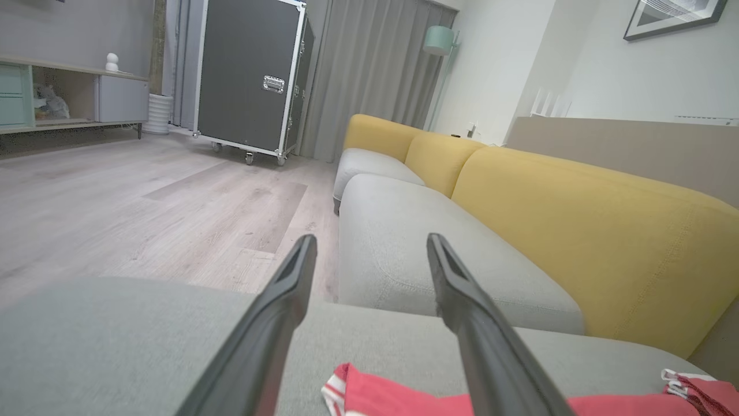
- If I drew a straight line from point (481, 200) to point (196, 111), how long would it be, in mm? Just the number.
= 2171
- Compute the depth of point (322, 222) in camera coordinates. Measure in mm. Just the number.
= 1616
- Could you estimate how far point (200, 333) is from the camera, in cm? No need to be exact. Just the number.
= 29
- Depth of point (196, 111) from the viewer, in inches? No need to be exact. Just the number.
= 85
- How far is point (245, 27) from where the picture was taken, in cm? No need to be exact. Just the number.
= 201
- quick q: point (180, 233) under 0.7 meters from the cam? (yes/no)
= No.
